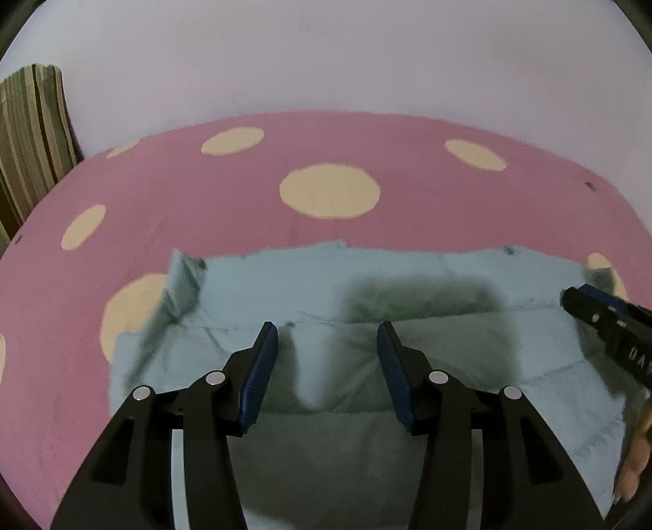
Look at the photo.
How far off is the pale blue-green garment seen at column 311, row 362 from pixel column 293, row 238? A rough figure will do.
Estimated: 13cm.

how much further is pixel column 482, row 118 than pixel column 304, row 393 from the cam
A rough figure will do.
Around 31cm, I think.

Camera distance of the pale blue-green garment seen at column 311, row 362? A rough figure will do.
12cm, roughly.

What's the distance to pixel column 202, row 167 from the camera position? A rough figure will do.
32cm from the camera.

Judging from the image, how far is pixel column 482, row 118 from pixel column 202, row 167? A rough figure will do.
Looks like 56cm.

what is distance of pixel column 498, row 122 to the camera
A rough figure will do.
About 42cm.

